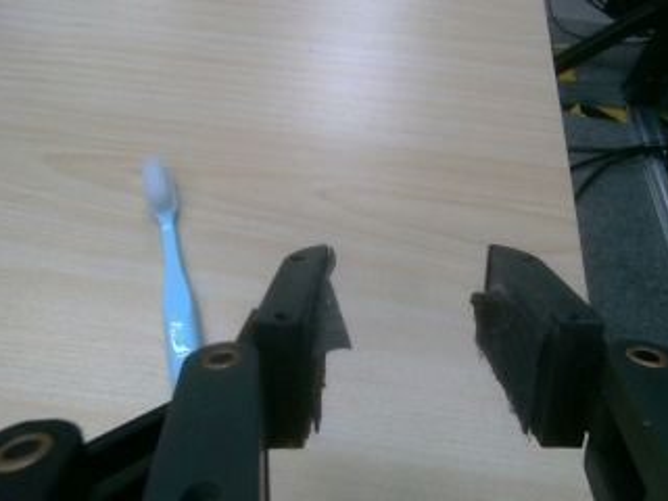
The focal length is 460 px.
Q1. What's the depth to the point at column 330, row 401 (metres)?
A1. 0.18 metres

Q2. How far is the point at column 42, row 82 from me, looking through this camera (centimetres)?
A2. 29 centimetres

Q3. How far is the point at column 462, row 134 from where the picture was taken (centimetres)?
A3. 25 centimetres

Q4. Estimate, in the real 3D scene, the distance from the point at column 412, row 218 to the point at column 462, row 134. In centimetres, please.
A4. 7 centimetres

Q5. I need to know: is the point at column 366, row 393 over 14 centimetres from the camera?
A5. Yes

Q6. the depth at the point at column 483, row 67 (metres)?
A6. 0.29 metres

